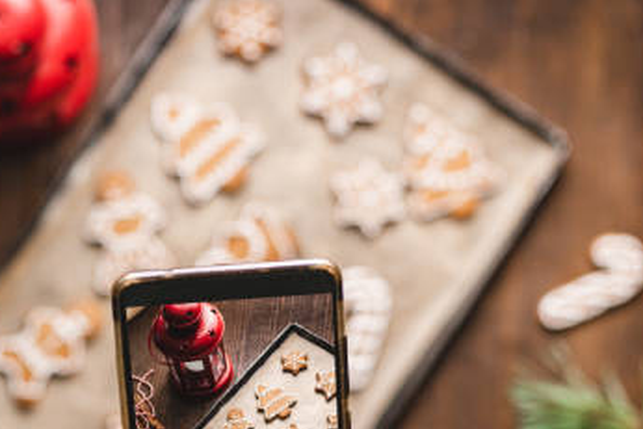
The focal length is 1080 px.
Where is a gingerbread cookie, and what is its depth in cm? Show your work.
Pixel: (365, 322)
Edges: (361, 389), (367, 268)
Apparent span = sqrt((367 - 361)^2 + (389 - 268)^2) = 121 px
Real span ≈ 5.9 cm
Depth = focal length * real span / apparent span = 1080 * 5.9 / 121 = 52.7 cm
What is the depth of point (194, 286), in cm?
39.6
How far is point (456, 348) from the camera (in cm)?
54.3
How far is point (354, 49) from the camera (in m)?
0.537
